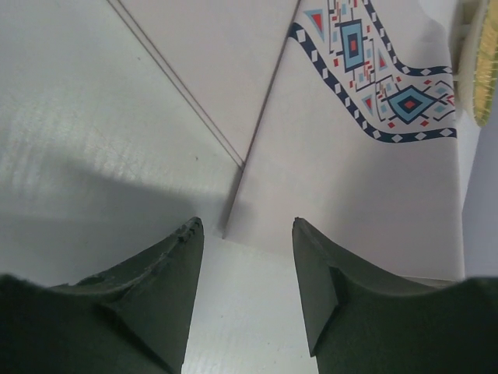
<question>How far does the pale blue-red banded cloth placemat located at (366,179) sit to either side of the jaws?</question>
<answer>10.1 centimeters right</answer>
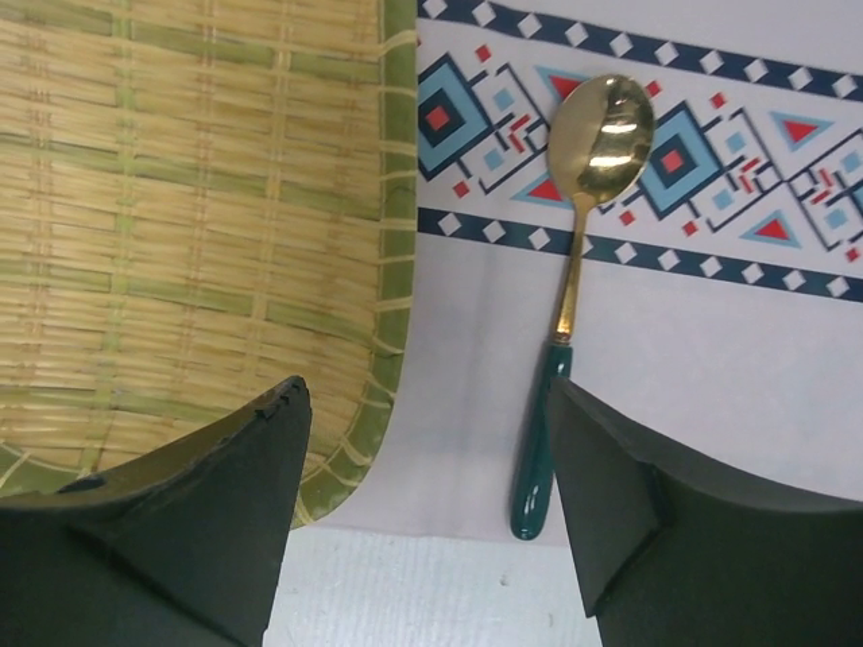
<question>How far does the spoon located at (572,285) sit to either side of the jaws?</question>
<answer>5.7 centimeters right</answer>
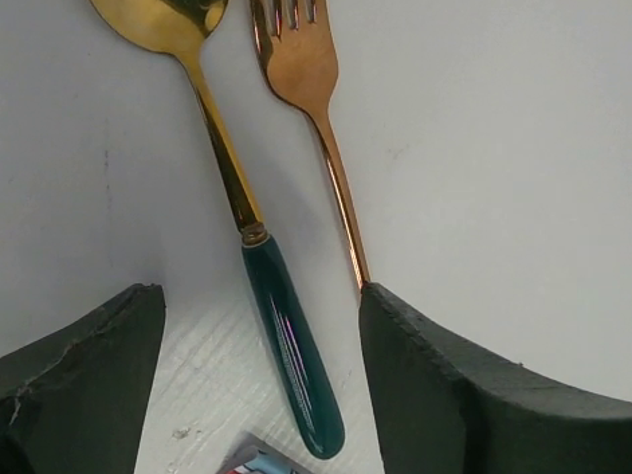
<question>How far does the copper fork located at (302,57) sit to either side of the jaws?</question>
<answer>1.3 centimeters right</answer>
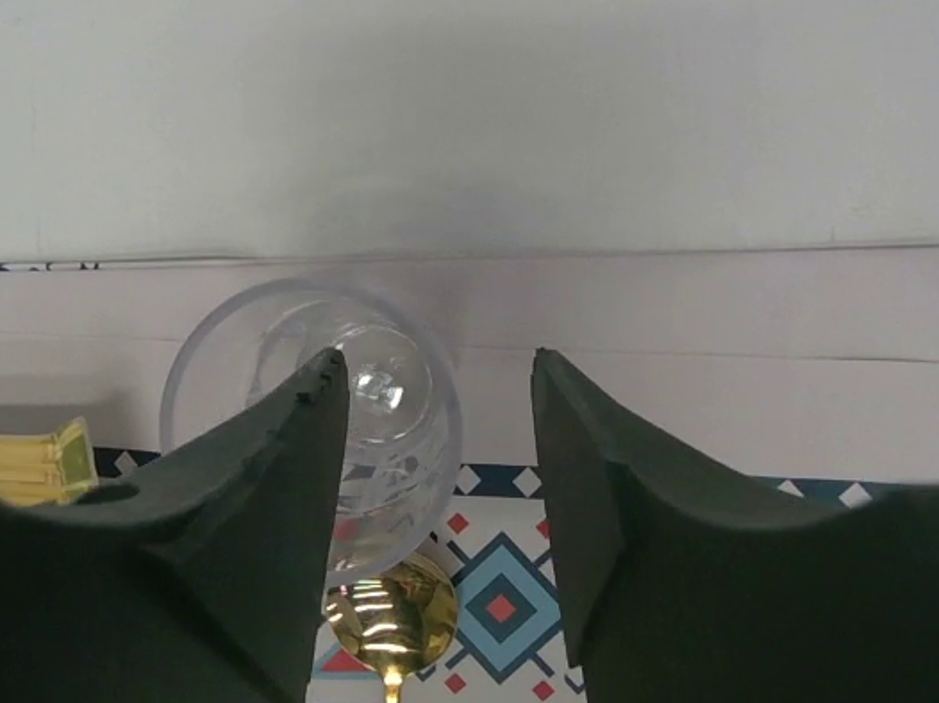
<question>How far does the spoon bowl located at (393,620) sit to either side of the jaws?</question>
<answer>1.3 centimeters left</answer>
